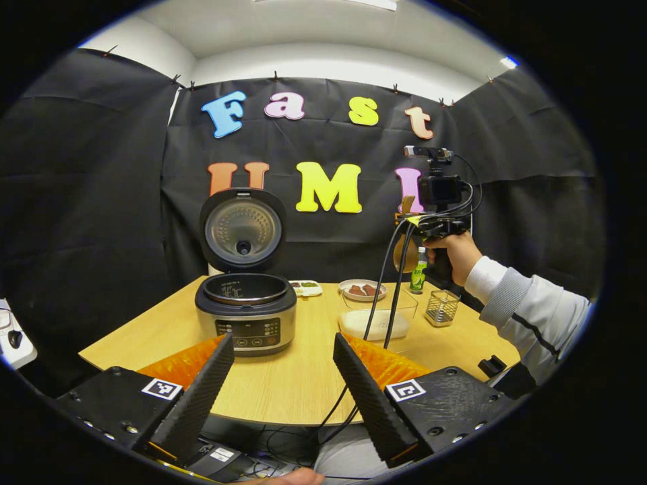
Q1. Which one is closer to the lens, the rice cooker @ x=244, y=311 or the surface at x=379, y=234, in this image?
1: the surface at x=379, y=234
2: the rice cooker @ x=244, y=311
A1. 2

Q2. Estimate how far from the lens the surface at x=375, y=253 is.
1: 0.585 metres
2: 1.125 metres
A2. 2

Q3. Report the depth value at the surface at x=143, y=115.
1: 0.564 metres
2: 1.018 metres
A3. 1

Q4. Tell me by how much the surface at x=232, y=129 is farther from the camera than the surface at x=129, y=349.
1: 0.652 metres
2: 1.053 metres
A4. 1

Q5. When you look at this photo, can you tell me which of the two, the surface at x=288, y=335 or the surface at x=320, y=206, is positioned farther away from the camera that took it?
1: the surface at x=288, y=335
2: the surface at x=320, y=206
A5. 2

